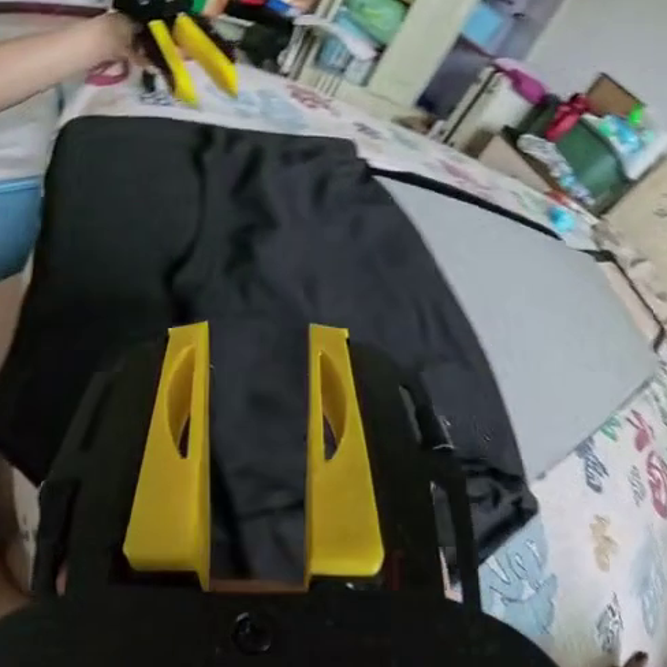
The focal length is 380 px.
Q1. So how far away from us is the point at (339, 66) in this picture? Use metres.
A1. 3.237 metres

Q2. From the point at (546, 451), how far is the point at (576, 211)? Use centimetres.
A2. 236.0 centimetres

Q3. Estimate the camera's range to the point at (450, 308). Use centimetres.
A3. 62.4 centimetres

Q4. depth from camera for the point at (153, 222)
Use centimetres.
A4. 40.1 centimetres

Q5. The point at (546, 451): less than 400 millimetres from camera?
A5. no

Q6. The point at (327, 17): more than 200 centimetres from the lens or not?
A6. yes

